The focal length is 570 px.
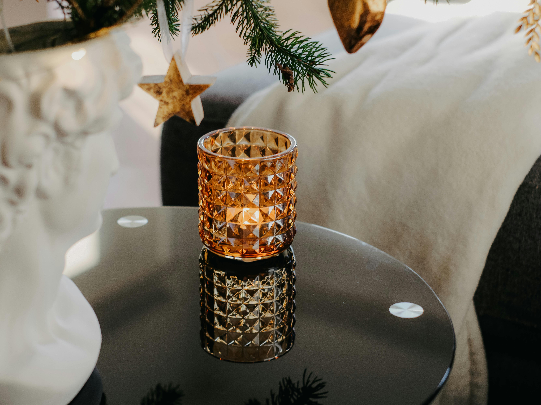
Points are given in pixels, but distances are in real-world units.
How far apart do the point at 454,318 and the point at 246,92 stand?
633 mm

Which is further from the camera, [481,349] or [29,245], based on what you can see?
[481,349]

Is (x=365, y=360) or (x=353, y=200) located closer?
(x=365, y=360)

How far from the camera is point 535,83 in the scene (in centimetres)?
102

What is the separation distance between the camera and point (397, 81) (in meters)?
1.10

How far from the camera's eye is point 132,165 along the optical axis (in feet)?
6.73

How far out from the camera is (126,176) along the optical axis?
197 centimetres

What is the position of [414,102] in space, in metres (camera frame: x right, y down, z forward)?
(0.26, -0.18, 1.04)

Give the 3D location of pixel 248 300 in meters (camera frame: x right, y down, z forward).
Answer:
(-0.02, 0.10, 0.60)

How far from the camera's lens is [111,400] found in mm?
464

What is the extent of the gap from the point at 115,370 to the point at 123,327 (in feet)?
0.21

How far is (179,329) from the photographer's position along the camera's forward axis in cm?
56

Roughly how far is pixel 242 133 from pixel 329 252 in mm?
184

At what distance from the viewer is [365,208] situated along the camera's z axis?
1025 millimetres

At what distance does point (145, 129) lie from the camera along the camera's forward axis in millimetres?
2275

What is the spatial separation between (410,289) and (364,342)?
0.12m

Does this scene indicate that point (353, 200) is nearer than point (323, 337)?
No

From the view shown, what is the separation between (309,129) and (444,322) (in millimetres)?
576

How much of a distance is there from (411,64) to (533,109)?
27 centimetres

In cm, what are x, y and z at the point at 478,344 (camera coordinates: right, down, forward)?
(34, 23, 95)

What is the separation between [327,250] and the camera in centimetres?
72

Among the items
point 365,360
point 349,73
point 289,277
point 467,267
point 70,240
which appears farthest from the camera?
point 349,73

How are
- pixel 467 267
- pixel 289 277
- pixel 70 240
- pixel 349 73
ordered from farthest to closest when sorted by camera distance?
1. pixel 349 73
2. pixel 467 267
3. pixel 289 277
4. pixel 70 240
